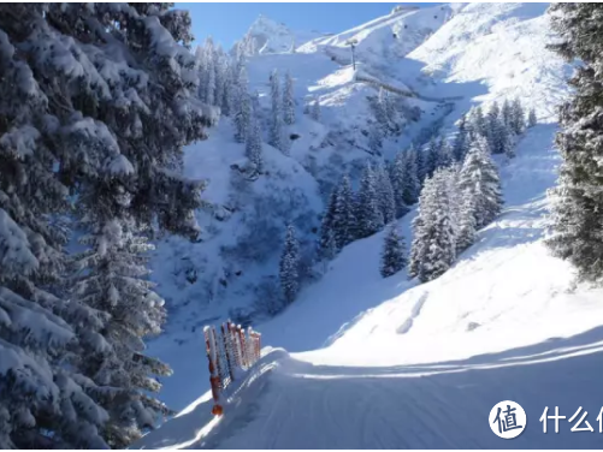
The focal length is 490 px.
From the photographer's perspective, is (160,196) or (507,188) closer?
(160,196)

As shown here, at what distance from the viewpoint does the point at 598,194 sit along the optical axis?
14.1 m

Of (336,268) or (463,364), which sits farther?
(336,268)

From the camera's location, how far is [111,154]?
466cm

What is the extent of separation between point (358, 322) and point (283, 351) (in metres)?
26.3

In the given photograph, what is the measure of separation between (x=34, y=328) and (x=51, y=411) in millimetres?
1000

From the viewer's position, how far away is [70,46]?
4377 millimetres

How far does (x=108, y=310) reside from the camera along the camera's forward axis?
13.1 metres

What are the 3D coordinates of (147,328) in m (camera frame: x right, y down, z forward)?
(-4.36, 2.91, 13.67)

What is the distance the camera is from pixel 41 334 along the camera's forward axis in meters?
3.77

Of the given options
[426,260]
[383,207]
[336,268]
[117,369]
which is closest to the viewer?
[117,369]

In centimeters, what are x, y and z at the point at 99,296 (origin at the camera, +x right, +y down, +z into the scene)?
(-545, 190, 1299)

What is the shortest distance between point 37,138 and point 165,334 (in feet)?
200

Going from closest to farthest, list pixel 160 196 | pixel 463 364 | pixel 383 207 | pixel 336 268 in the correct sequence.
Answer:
1. pixel 160 196
2. pixel 463 364
3. pixel 336 268
4. pixel 383 207

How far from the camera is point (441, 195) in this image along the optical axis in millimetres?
44030

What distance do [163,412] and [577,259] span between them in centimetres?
1445

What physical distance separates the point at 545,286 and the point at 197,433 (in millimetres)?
18872

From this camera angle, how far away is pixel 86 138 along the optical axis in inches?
174

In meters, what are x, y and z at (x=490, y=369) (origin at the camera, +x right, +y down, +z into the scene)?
(3.09, 2.36, 8.04)

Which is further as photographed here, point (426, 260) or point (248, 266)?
point (248, 266)

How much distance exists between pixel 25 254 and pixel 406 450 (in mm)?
4351

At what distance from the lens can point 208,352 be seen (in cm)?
828

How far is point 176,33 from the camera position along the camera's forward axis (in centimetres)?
626
